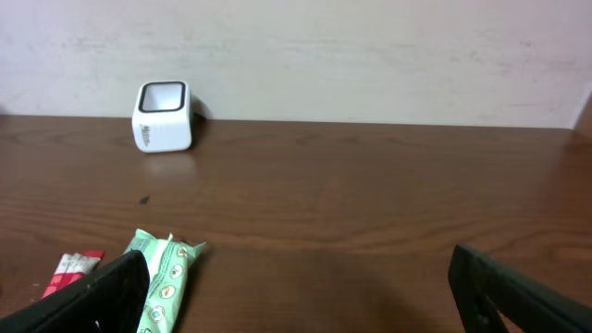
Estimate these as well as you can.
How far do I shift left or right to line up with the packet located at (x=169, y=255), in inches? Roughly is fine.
left by 4 in

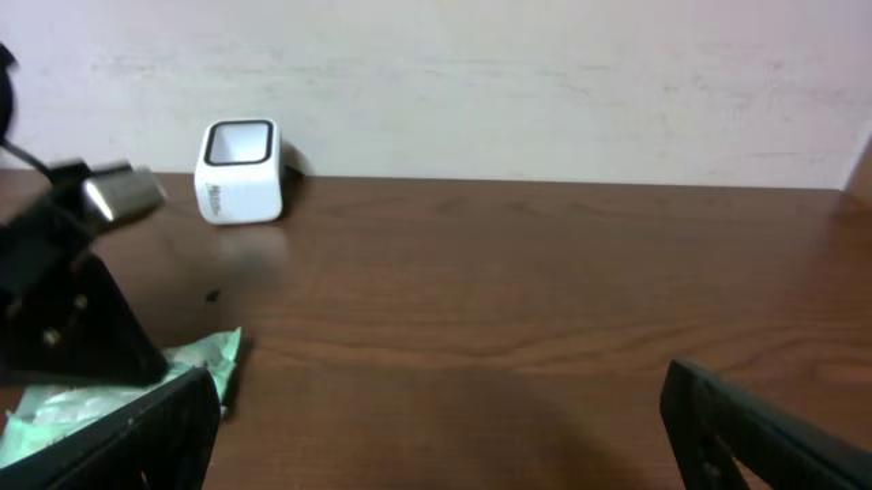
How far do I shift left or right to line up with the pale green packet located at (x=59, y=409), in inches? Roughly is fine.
left by 9 in

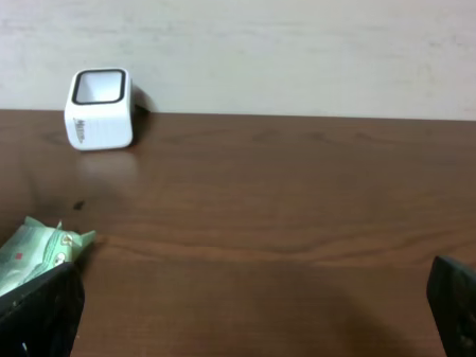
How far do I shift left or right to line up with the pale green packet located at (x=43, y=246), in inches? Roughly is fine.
left by 7 in

